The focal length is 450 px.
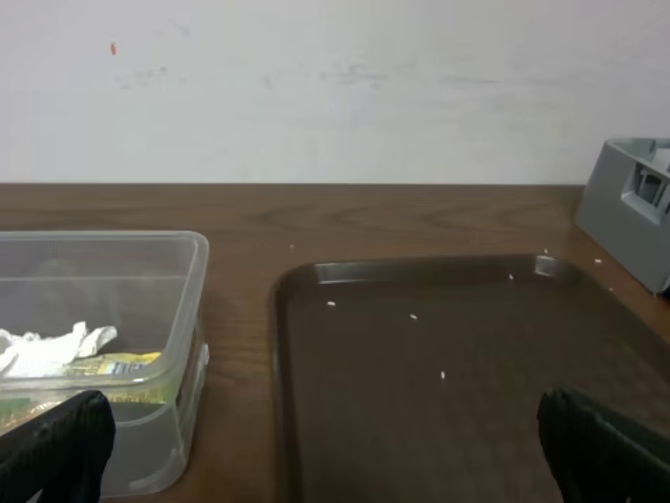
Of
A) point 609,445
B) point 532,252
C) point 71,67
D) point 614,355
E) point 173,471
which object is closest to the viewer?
point 609,445

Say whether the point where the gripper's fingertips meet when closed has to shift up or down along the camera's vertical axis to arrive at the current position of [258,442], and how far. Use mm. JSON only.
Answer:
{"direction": "down", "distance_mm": 84}

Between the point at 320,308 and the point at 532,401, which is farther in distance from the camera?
the point at 320,308

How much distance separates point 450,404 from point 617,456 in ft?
0.817

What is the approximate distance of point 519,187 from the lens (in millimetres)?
645

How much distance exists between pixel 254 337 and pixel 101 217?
28.3 cm

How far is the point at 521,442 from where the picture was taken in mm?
285

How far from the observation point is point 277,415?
293 mm

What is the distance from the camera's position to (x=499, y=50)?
1.820 ft

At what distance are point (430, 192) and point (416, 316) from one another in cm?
27.6

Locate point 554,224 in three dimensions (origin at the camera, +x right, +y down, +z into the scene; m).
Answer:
(0.267, -0.033, 0.553)

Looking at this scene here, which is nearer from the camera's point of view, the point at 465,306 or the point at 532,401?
the point at 532,401

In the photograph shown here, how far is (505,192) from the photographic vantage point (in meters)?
0.632

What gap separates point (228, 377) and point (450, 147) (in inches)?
17.33

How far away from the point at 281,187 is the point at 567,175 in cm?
40.9

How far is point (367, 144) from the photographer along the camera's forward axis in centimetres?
60.4

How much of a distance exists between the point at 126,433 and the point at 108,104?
466 mm

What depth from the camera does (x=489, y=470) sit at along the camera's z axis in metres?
0.268

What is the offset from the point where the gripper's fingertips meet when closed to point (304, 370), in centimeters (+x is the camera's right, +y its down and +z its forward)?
(-2.0, 5.3, 23.4)

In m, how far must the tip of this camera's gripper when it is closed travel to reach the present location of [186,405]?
0.178

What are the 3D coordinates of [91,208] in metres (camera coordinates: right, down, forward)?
(-0.291, -0.051, 0.536)

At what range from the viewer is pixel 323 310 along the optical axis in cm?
38.9

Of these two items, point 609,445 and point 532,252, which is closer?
point 609,445

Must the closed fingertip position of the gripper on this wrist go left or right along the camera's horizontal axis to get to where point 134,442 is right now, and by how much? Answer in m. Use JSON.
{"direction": "left", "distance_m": 0.096}

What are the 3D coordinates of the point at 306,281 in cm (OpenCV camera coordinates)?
(-2.7, 2.8, 42.2)

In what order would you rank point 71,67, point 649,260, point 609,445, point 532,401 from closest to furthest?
point 609,445 → point 532,401 → point 649,260 → point 71,67

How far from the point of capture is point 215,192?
0.593 m
